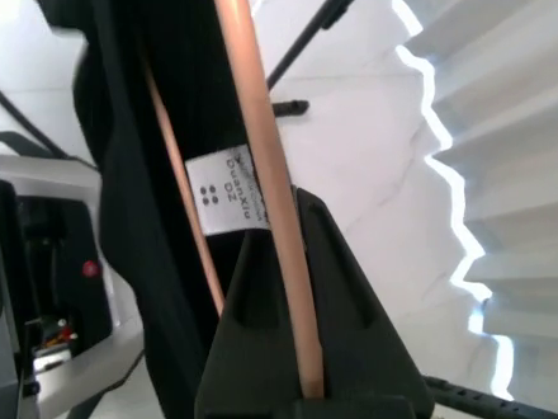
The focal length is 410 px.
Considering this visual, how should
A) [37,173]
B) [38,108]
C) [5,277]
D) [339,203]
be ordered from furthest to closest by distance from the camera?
[339,203] > [38,108] > [37,173] > [5,277]

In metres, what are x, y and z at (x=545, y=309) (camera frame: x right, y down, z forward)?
(0.750, 0.280, 1.193)

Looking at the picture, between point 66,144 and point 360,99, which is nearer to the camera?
point 66,144

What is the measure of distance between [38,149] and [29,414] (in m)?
0.74

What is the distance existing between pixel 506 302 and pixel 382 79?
816 mm

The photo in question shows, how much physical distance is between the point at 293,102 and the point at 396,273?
2.012 ft

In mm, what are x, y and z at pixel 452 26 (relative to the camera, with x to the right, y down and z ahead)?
(541, -575, 1318)

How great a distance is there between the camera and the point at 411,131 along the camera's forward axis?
1.42 meters

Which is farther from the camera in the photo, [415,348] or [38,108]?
[415,348]

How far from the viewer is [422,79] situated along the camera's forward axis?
1474 mm

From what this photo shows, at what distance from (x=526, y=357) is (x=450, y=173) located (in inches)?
24.14

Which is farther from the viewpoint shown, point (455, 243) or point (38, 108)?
point (455, 243)

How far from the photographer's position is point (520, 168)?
1.22 m

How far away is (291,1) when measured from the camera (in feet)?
4.31

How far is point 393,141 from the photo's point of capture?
1.39 meters

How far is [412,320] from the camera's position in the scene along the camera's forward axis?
1289mm

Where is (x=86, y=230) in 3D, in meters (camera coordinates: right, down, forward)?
(-0.375, 0.040, 0.776)

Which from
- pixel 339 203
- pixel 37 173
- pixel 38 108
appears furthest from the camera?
pixel 339 203

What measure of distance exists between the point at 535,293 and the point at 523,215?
228mm

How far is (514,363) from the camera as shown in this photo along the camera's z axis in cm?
133.1

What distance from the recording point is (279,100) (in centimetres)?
124.9

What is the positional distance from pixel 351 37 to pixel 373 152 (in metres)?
0.40

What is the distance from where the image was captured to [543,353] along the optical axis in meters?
1.23
